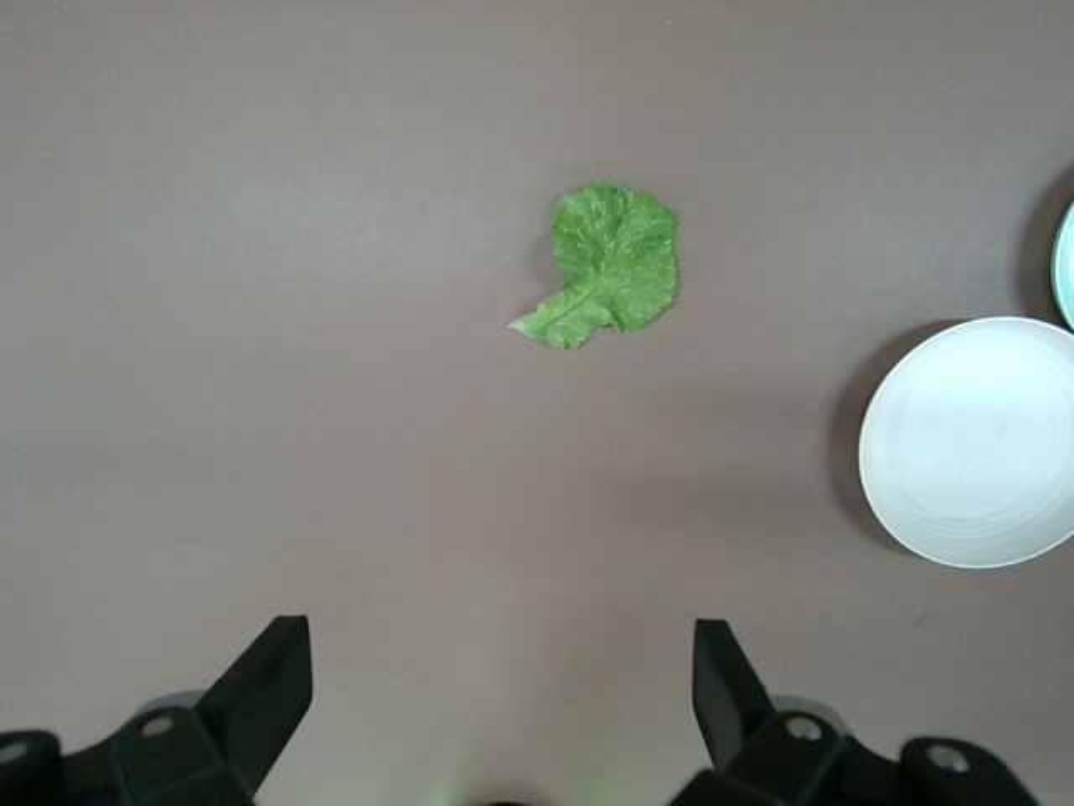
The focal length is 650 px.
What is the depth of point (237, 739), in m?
0.116
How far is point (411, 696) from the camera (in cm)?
66.2
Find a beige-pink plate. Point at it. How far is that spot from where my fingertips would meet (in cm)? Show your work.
Where the fingertips would meet: pixel (501, 656), depth ≈ 16.4 cm
Beige-pink plate: pixel (974, 442), depth ≈ 58.3 cm
Forward = object depth − fingertip depth = 58.3 − 16.4 = 41.9 cm
Right of the fingertips ≈ 40.0 cm
Down from the fingertips ≈ -3.3 cm
Total distance = √(forward² + right² + down²) = √(41.9² + 40.0² + (-3.3)²) = 58.0 cm
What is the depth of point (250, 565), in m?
0.646
